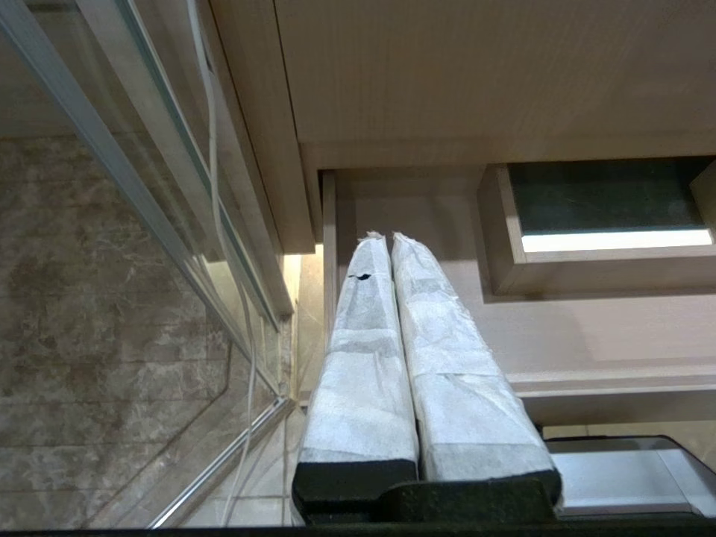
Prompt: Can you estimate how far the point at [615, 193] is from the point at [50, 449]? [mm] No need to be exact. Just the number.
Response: 1077

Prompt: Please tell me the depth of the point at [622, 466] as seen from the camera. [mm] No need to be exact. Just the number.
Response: 644

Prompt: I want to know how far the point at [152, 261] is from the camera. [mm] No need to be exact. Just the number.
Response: 979

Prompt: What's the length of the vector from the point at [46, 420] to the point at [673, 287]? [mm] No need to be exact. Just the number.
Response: 1077

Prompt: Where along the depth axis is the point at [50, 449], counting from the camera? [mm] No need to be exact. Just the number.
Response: 812

